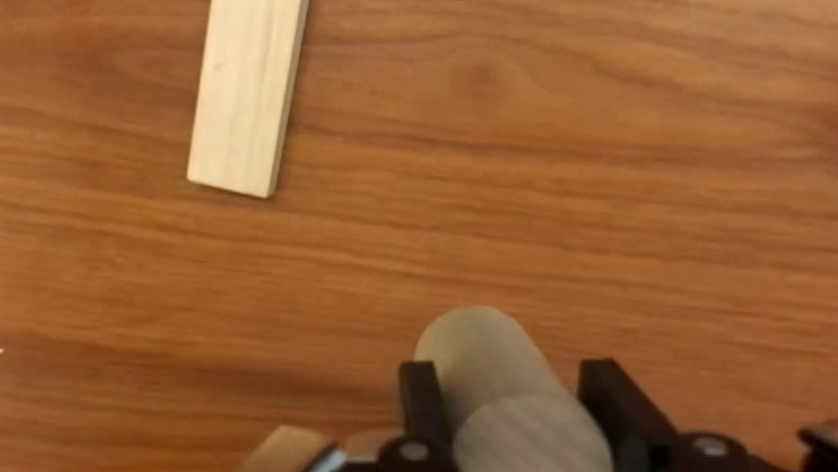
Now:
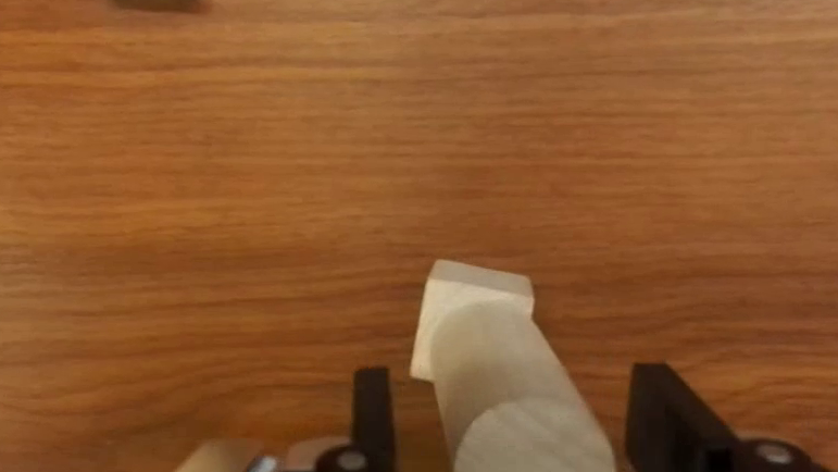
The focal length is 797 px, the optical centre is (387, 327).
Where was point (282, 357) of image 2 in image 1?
hidden
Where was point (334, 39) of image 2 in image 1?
[377, 238]
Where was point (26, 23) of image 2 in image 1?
[128, 189]
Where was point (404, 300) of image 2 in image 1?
hidden
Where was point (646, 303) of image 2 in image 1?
hidden
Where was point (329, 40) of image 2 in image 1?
[374, 238]
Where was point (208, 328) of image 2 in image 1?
[250, 435]
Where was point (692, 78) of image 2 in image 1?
[645, 305]
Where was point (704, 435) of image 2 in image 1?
on the gripper
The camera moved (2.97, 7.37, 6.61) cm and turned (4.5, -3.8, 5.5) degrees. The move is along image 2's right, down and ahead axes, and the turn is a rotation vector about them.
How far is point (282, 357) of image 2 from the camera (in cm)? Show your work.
In image 1: hidden, so can't triangulate
Depth ~ 26.0 cm
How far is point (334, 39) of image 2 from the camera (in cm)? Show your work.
In image 1: (377, 238)
Lens distortion: small
Without the rotation = (377, 238) rotated by (-4.5, 3.8, -5.5) degrees = (424, 300)
Shift in y = 300 - 39 = 261 px
Pixels from centre = 300 - 327 = -27 px
Depth = (focal length * move down - pixels from centre * move ahead) / shift = (797 * 7.37 - (-27) * 6.61) / 261 = (5873.89 - (-178.47)) / 261 = 6052.36 / 261 = 23.2 cm
